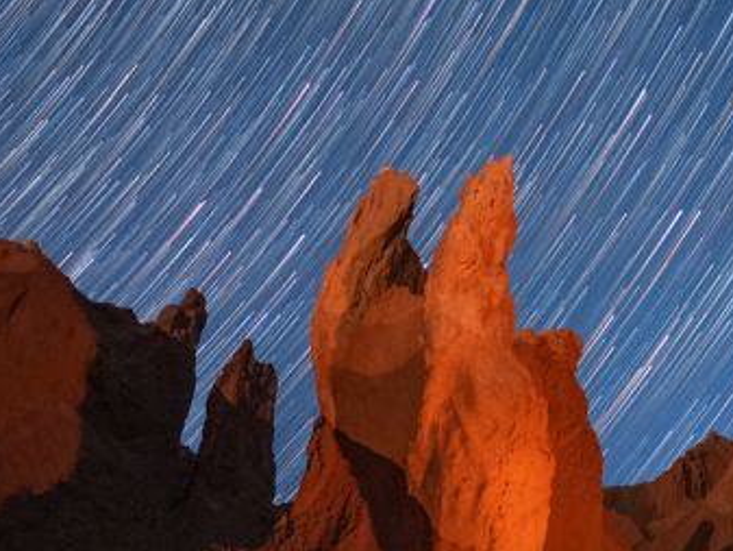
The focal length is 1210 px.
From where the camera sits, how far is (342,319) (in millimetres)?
17944

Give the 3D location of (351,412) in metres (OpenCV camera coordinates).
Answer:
(-0.21, 1.99, 17.43)

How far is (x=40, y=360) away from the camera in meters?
34.1

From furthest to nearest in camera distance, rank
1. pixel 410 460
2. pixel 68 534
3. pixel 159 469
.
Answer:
pixel 159 469
pixel 68 534
pixel 410 460

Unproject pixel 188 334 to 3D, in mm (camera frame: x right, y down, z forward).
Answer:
(-7394, 2506, 50833)

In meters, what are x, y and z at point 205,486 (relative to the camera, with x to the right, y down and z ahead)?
(-4.60, 6.10, 34.82)

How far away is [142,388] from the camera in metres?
40.9

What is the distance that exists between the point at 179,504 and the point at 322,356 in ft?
55.5

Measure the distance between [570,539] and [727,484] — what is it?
18174mm

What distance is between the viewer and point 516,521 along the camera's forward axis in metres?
14.6

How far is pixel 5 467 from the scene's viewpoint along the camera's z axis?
3086 centimetres

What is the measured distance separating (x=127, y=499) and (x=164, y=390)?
9.69 metres

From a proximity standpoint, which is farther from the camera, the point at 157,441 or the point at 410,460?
the point at 157,441

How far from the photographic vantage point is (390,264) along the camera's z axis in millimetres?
18552

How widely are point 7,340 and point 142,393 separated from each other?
24.9 feet

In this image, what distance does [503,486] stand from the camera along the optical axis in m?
14.6

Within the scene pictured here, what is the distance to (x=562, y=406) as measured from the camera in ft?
70.3

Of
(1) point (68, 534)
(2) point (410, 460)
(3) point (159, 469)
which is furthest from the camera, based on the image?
(3) point (159, 469)

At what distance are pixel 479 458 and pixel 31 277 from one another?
24.3 m

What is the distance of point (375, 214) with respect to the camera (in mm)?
18404

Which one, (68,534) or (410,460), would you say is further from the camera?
(68,534)

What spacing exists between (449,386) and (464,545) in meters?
2.08
